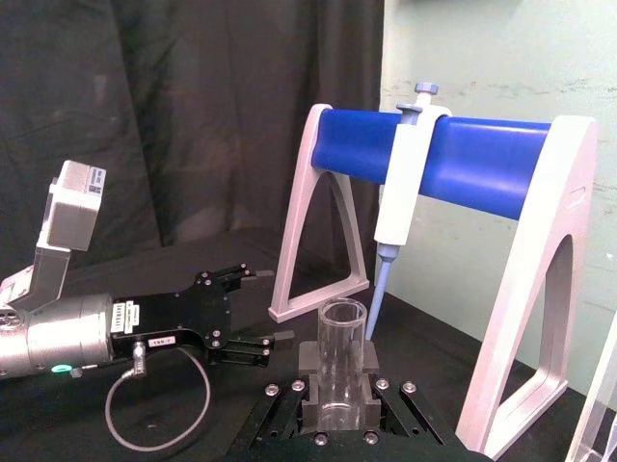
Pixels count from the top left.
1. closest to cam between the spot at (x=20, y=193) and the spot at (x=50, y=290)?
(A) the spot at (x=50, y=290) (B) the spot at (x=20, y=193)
A
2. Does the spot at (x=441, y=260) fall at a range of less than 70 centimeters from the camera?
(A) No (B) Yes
A
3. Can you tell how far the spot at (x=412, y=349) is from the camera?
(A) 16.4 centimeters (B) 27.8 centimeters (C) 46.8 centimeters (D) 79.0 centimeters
C
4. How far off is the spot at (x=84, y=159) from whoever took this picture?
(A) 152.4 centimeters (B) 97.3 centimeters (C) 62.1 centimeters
C
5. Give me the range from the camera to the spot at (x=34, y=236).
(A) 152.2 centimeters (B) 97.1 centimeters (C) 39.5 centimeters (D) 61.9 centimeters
D
